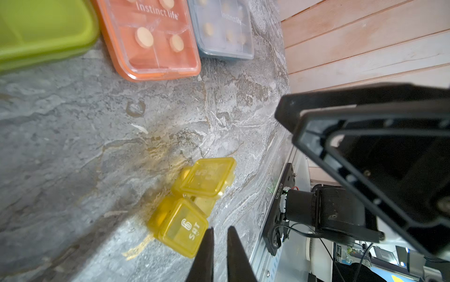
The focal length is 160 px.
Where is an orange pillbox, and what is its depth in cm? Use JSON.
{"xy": [147, 31], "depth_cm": 10.1}
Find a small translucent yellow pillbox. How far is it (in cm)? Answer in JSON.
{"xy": [177, 222], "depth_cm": 11.3}
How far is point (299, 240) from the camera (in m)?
0.50
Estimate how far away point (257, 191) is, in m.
0.27
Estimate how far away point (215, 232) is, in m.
0.18
